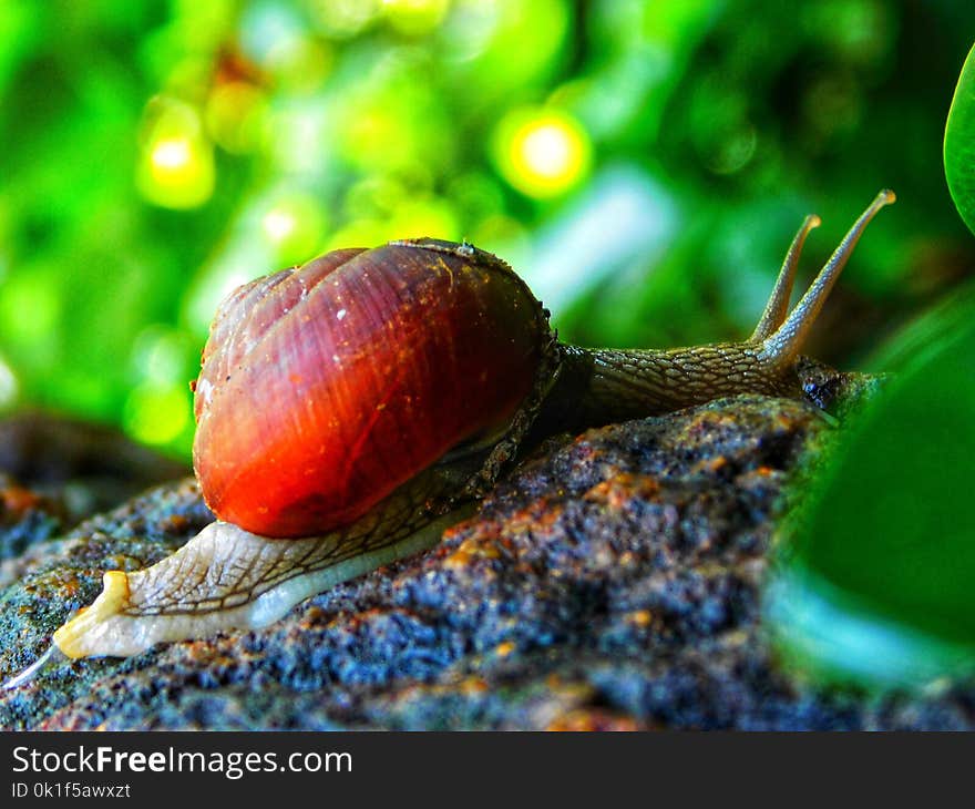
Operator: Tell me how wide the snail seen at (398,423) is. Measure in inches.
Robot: The real width of the snail seen at (398,423) is roughly 1.0 inches.
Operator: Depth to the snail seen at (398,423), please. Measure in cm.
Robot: The distance between the lens and the snail seen at (398,423) is 12.2 centimeters.
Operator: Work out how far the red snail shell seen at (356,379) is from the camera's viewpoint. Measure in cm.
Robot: From where the picture was taken, the red snail shell seen at (356,379) is about 12.0 centimeters away.
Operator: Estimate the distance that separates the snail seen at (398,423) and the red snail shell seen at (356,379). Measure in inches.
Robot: distance from the snail seen at (398,423) to the red snail shell seen at (356,379) is roughly 0.2 inches
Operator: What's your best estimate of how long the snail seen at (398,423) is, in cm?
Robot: Based on the photo, the length of the snail seen at (398,423) is estimated at 7.7 centimeters.
